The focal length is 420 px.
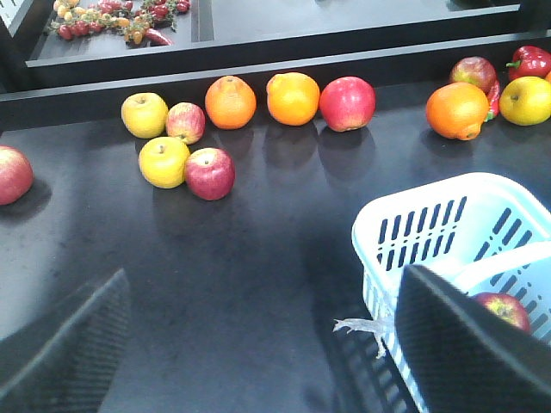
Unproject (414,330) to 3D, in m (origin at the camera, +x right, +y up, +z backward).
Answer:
(0.039, -0.036, -0.110)

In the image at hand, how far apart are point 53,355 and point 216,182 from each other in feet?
1.804

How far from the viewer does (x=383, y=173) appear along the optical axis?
684mm

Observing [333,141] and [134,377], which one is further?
[333,141]

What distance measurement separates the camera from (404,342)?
0.119m

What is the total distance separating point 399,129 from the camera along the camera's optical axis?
75.1cm

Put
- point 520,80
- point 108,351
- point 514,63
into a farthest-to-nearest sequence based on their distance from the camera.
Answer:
point 514,63
point 520,80
point 108,351

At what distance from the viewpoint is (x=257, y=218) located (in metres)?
0.638

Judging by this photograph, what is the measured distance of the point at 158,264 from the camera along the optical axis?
23.42 inches

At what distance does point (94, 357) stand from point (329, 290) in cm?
48.1

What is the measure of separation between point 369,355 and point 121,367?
0.288 m

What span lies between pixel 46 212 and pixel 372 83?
622 mm

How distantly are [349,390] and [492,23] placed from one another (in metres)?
0.781

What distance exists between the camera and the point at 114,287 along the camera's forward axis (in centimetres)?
10.9

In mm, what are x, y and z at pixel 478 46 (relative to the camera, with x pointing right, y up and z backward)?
(397, 265, -793)

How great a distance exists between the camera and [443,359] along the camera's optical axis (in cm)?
9.5

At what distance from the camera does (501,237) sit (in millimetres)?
488

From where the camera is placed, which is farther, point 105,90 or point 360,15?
point 360,15

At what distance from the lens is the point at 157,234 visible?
24.77 inches

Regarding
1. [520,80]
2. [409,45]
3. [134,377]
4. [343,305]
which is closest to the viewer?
[134,377]

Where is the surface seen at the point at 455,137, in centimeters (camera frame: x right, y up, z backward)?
(31.3, 8.6, -69.6)

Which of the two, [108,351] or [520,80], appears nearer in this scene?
[108,351]

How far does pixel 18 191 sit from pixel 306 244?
0.450 metres
